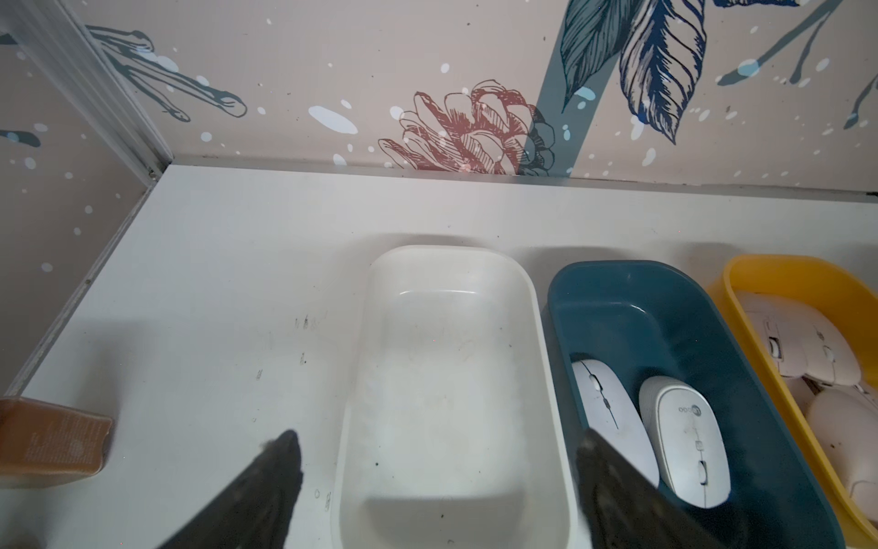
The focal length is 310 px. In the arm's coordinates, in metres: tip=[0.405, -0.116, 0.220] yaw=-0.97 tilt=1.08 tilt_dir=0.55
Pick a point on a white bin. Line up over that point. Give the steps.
White bin: at (451, 380)
Going straight down, the gripper lands at: (414, 479)
Gap right in the picture ~ 0.033 m
Gap up in the picture ~ 0.077 m
Picture right, in the arm's axes = (cos(yaw), sin(yaw)) = (cos(-0.97), sin(-0.97)) = (0.565, -0.825)
Picture up, in the arm's axes = (-sin(yaw), cos(yaw)) = (0.825, 0.565)
Move = gap right * picture right + gap up * picture up = 0.033 * (0.565, -0.825) + 0.077 * (0.825, 0.565) = (0.082, 0.016) m
Target = tip + move = (0.405, -0.116) + (0.082, 0.016) = (0.487, -0.100) m
Distance to move = sqrt(0.082**2 + 0.016**2) = 0.084 m
Already lined up (within 0.02 m)? 0.084 >= 0.02, so no
